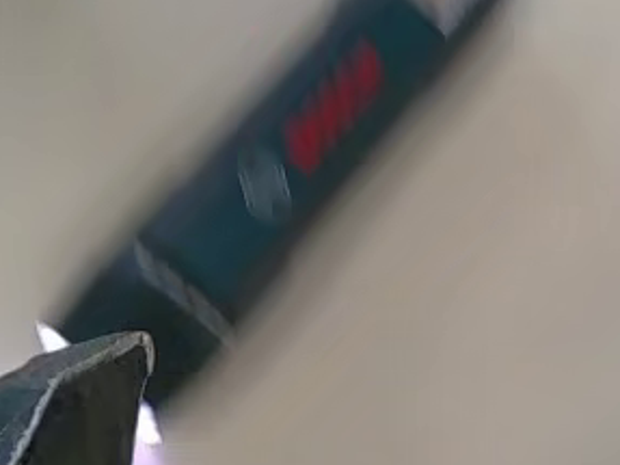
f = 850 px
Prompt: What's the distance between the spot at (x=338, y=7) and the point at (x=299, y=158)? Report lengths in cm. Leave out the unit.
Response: 5.7

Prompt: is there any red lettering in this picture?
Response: yes, there's blurry red lettering in it.

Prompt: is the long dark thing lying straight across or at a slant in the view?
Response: at a slant

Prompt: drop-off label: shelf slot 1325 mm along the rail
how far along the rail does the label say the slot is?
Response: 1325 mm

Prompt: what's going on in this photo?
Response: a blurry close-up of a long dark teal object with red lettering and a pale logo on a plain beige surface, with part of a gripper finger at the lower left.

